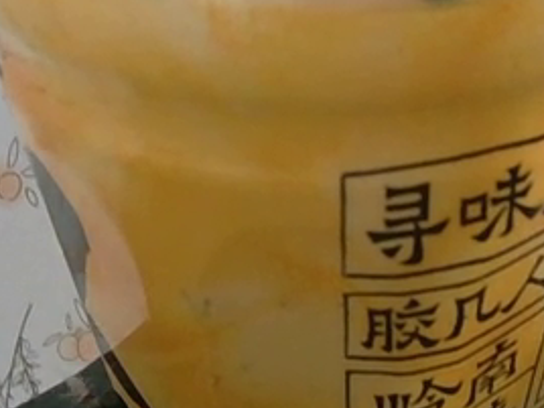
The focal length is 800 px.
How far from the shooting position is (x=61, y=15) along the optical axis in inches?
2.33

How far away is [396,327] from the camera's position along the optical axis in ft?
0.220

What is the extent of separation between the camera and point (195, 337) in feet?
0.238

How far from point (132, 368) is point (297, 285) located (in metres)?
0.025

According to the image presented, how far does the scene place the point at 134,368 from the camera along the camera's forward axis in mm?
80

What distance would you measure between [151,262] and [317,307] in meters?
0.015

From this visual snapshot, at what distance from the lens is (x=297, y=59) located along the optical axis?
5.6 centimetres

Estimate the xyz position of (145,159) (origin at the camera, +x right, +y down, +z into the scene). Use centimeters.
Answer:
(-1.0, -0.3, 6.2)

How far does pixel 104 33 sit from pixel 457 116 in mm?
26

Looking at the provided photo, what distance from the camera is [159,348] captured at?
7.6cm

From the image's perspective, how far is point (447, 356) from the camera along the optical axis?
70mm

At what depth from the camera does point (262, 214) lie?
0.062 meters

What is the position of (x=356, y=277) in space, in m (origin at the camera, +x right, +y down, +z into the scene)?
(0.007, 0.006, 0.064)

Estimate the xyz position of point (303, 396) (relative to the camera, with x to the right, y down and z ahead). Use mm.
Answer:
(3, 18, 72)

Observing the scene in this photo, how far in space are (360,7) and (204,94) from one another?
1.3 centimetres

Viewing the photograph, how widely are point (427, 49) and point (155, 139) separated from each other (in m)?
0.021

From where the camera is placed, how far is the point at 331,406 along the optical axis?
0.239ft

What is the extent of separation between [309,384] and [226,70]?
1.19 inches
